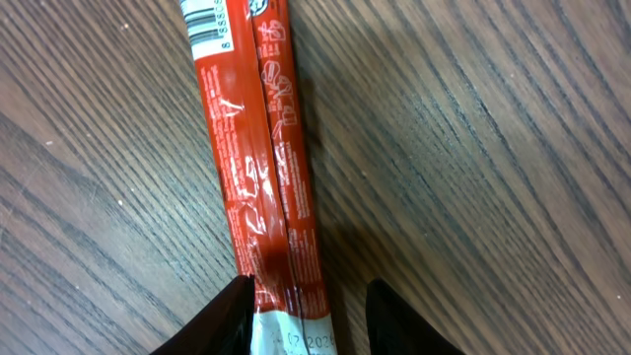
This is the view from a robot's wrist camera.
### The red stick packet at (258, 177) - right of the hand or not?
no

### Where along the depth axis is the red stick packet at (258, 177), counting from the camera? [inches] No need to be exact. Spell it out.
four inches

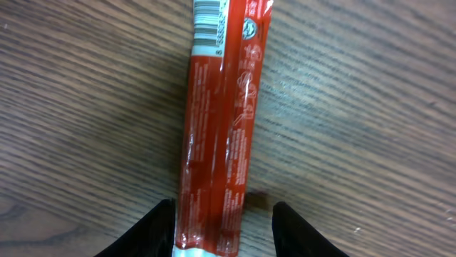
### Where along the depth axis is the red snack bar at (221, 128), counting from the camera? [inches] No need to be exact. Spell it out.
four inches

